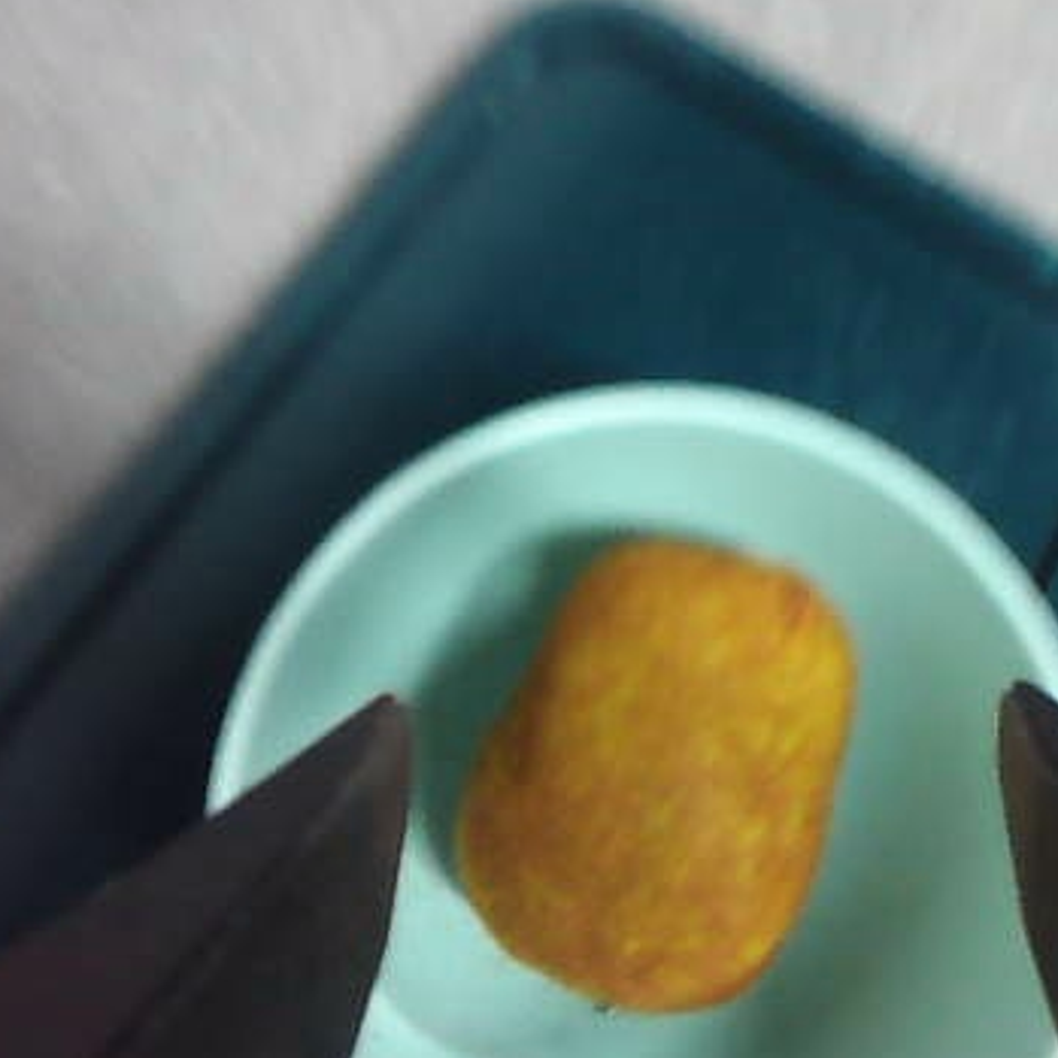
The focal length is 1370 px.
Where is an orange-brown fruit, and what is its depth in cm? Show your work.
Location: (644, 813)
Opposite edges: (577, 990), (749, 559)
Apparent size = √((749 − 577)² + (990 − 559)²) = 464 px
Physical size ≈ 6.7 cm
Depth = focal length × physical size / apparent size = 1370 × 6.7 / 464 = 19.8 cm
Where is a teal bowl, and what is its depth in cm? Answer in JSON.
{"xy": [892, 1011], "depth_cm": 21.1}
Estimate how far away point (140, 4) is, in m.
0.283
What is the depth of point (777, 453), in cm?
21.5
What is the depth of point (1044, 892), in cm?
10.8
